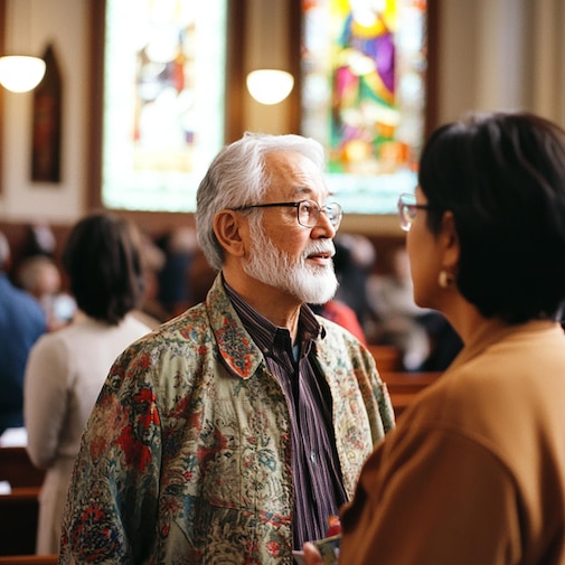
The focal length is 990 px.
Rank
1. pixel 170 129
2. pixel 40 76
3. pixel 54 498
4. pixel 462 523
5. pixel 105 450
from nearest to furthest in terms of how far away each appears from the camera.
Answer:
pixel 462 523
pixel 105 450
pixel 54 498
pixel 40 76
pixel 170 129

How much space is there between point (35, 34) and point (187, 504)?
8.57 metres

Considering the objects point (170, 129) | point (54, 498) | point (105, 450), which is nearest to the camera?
point (105, 450)

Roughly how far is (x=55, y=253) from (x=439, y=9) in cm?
475

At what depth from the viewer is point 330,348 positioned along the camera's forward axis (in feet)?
6.52

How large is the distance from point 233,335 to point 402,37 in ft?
30.4

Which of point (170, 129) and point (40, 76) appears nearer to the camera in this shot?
point (40, 76)

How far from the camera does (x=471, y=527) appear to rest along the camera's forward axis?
42.5 inches

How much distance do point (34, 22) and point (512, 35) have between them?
4.76 meters

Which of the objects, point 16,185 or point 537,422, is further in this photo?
point 16,185

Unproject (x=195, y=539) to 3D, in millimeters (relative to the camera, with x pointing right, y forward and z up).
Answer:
(-149, 1711, -441)

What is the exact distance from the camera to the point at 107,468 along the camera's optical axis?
66.6 inches

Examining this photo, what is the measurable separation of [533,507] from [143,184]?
9147 millimetres

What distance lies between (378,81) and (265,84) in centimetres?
187

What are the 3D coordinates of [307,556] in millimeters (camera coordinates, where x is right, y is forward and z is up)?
(35, 1405, -387)

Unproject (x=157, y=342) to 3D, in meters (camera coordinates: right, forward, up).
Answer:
(-0.22, 1.77, -0.11)

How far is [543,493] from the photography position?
1.11 m

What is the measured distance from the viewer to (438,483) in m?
1.10

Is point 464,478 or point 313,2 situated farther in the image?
point 313,2

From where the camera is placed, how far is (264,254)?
1933 mm

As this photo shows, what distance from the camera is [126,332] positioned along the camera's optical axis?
2715 millimetres

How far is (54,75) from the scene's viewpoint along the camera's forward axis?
955 cm

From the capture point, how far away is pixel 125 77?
394 inches
